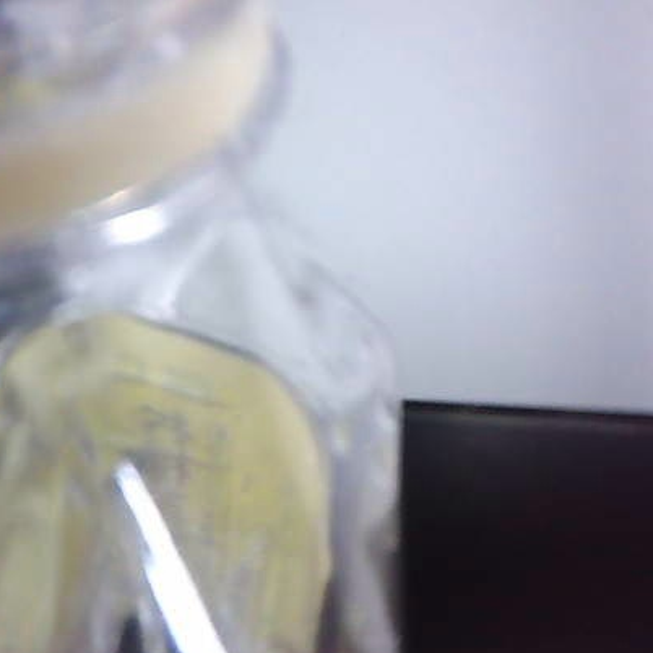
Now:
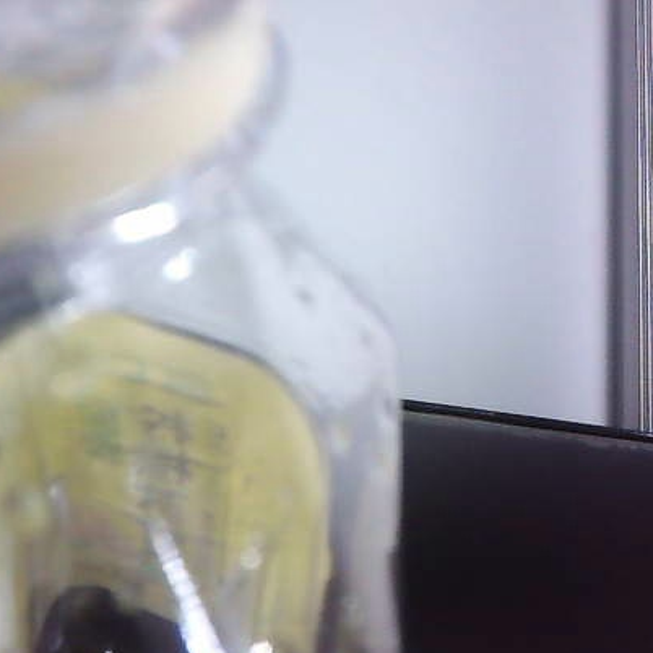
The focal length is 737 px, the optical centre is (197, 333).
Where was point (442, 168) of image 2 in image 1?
[516, 158]
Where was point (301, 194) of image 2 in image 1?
[373, 199]
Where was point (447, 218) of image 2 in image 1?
[524, 208]
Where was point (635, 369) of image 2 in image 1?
out of view
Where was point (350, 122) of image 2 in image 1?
[417, 123]
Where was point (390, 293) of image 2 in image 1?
[471, 289]
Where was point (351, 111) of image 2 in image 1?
[418, 112]
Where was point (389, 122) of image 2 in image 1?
[457, 118]
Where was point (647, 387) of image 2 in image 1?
out of view
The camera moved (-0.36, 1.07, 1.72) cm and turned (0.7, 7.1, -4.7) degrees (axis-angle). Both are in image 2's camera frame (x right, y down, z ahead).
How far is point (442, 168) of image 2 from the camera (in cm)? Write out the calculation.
Match in image 1: (516, 158)
Lens distortion: small
With the camera's turn undone = (516, 158) rotated by (-0.7, -7.1, 4.7) degrees = (424, 197)
Disparity in y = 197 - 168 = 29 px
Pixels from centre = 197 - 333 = -136 px
Depth = (focal length × move down - pixels from centre × move ahead) / disparity = (737 × 1.07 - (-136) × 1.72) / 29 = (788.59 - (-233.92)) / 29 = 1022.51 / 29 = 35.3 cm
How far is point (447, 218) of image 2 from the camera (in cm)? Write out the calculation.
Match in image 1: (524, 208)
Lens distortion: small
With the camera's turn undone = (524, 208) rotated by (-0.7, -7.1, 4.7) degrees = (428, 245)
Disparity in y = 245 - 218 = 27 px
Pixels from centre = 245 - 333 = -88 px
Depth = (focal length × move down - pixels from centre × move ahead) / disparity = (737 × 1.07 - (-88) × 1.72) / 27 = (788.59 - (-151.36)) / 27 = 939.95 / 27 = 34.8 cm
